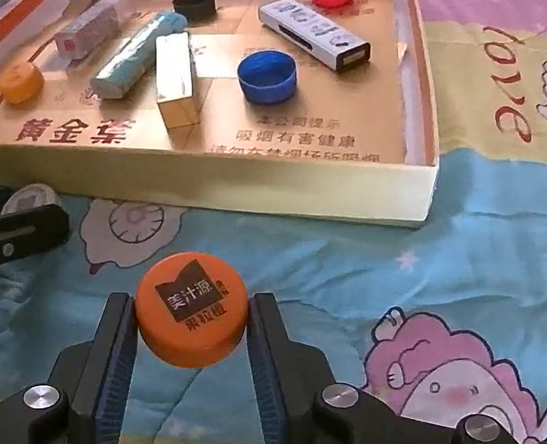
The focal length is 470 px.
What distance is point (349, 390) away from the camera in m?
0.083

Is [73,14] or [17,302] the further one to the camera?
[73,14]

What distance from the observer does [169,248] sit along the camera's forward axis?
0.607 ft

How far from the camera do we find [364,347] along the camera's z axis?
15.3cm

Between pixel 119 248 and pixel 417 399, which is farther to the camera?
pixel 119 248

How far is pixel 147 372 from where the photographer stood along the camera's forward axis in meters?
0.152

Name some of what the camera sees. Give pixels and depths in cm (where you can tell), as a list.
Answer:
- shallow box tray [421, 91]
- orange cap [191, 319]: 11.6 cm

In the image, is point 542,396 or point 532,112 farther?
point 532,112

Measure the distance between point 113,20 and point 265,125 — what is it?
0.539 ft

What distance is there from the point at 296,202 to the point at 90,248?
8.8cm

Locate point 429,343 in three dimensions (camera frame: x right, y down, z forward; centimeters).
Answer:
(5.4, 4.1, 15.1)

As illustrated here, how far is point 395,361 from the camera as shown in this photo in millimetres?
148

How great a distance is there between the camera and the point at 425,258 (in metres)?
0.170

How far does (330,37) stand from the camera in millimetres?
247

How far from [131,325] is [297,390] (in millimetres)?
45

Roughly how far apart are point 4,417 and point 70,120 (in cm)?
21.4

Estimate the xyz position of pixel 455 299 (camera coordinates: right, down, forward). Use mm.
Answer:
(66, 28, 159)

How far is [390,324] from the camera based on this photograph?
0.513 ft
